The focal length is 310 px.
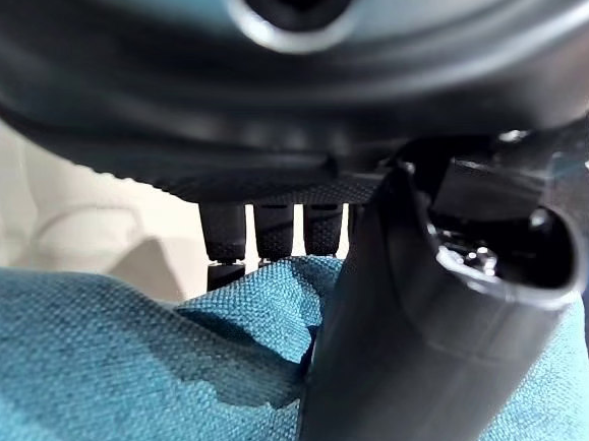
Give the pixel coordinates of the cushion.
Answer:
(120,377)

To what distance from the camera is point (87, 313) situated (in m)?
0.085

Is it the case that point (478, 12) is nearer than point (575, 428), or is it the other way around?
point (478, 12)

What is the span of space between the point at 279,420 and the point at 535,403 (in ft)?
0.285

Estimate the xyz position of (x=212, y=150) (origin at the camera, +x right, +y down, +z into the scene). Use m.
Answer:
(-0.016, -0.013, 0.061)

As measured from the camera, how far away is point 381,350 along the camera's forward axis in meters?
0.066

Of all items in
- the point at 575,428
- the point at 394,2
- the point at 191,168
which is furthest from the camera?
the point at 575,428

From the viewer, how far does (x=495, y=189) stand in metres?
0.061

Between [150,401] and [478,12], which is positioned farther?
[150,401]

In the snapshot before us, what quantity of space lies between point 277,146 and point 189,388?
0.219 ft

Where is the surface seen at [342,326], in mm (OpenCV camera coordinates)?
(12, 27, 76)

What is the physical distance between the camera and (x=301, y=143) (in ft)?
0.202

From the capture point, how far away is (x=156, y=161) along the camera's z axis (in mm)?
66

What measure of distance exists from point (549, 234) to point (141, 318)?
0.100 metres

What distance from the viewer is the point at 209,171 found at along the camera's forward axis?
68 mm

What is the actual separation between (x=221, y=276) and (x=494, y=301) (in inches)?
3.95

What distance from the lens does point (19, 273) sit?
0.289 feet

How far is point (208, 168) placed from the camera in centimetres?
6.6
